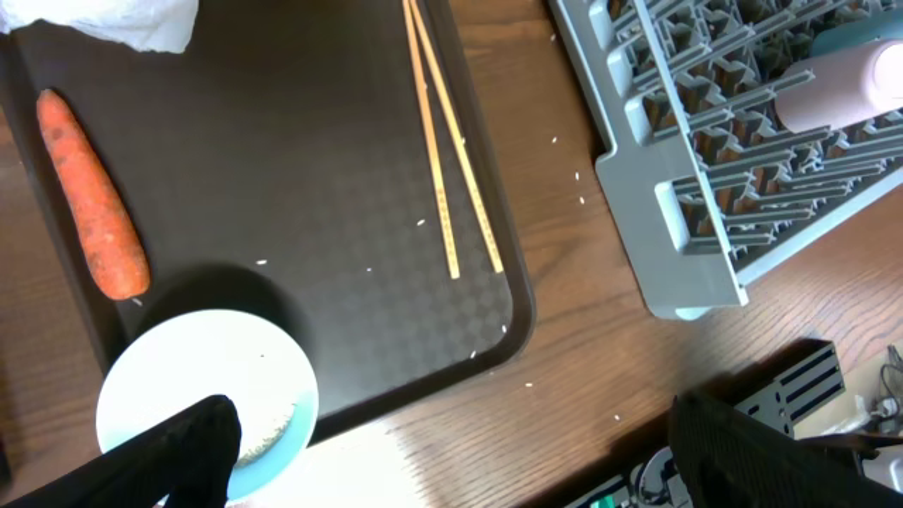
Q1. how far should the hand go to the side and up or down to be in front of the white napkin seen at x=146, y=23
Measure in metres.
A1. You'd go 0.202 m left and 0.078 m up.

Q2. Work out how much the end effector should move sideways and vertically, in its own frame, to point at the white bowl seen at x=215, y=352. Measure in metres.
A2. Shift 0.160 m left and 0.121 m down.

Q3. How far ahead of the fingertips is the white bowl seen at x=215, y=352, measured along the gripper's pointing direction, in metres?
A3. I'd say 0.174 m.

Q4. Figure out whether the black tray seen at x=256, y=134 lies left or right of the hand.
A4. Left for the black tray seen at x=256, y=134.

